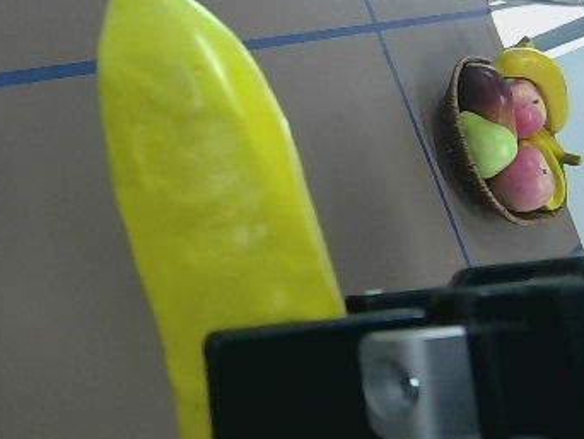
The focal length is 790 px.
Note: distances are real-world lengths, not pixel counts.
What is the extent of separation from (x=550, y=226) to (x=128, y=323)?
83.8 cm

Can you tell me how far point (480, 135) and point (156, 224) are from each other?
879 millimetres

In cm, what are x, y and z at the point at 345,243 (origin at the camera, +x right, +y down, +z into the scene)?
(5.2, 2.3, 78.5)

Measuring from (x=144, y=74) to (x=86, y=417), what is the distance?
0.40 meters

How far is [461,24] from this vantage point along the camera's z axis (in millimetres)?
1163

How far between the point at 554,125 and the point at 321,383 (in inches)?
42.36

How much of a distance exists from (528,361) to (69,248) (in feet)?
1.44

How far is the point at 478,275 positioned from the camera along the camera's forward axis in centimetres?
18.2

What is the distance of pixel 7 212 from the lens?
49.2 cm

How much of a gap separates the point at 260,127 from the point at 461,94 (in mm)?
917

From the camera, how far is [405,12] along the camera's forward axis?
102.5 cm

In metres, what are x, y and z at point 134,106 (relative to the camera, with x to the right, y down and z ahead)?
(-0.031, -0.022, 0.154)

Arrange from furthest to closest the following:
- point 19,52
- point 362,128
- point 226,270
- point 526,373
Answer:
point 362,128 → point 19,52 → point 226,270 → point 526,373

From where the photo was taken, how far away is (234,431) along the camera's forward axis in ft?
0.44

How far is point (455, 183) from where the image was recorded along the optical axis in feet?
3.30

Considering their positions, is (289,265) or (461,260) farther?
(461,260)

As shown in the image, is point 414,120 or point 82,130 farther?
point 414,120

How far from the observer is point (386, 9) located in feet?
3.24

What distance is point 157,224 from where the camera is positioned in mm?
153

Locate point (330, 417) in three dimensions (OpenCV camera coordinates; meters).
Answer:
(0.006, 0.032, 0.132)

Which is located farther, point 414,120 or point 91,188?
point 414,120

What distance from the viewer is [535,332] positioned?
125mm

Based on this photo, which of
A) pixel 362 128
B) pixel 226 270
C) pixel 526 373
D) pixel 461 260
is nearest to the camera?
pixel 526 373
